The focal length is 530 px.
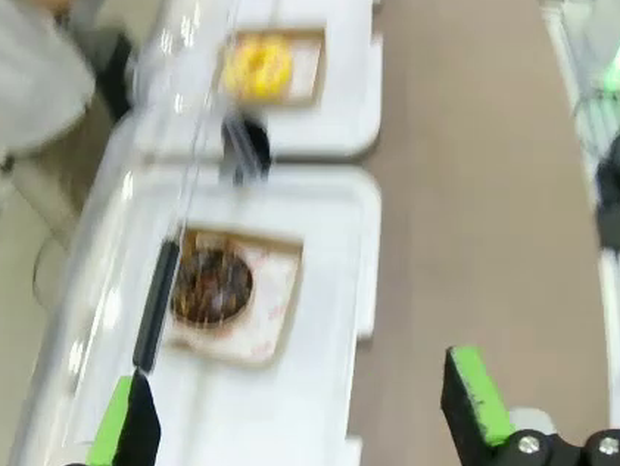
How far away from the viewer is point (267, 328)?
1.713 feet

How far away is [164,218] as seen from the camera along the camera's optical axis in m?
0.381

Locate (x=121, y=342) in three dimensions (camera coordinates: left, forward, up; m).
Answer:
(0.126, 0.340, -0.075)

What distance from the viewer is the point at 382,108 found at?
65.6 centimetres

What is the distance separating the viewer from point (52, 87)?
2.414 feet

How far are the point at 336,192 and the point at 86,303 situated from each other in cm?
30.6

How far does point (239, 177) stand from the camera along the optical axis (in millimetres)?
583

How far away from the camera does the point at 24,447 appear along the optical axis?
33.2 cm

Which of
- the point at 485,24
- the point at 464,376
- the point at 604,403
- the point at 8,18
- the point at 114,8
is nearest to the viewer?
the point at 464,376

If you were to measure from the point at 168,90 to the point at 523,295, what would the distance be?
0.403 metres

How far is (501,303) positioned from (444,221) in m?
0.109

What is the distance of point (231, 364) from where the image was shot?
513 millimetres

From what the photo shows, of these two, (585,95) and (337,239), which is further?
(585,95)

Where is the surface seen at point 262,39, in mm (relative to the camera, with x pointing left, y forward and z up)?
(62, 714, 272)

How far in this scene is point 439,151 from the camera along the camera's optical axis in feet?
2.026

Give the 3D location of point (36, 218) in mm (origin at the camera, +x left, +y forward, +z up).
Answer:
(970, 1725, 46)

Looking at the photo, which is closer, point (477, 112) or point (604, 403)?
point (604, 403)

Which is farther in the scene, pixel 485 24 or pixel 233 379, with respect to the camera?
pixel 485 24

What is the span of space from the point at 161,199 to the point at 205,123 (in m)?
0.083

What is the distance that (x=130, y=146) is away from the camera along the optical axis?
0.433 metres

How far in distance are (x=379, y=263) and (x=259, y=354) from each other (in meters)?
0.157

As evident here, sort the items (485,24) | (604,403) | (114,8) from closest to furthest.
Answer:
(604,403) < (485,24) < (114,8)

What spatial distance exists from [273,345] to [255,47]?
1.301 feet
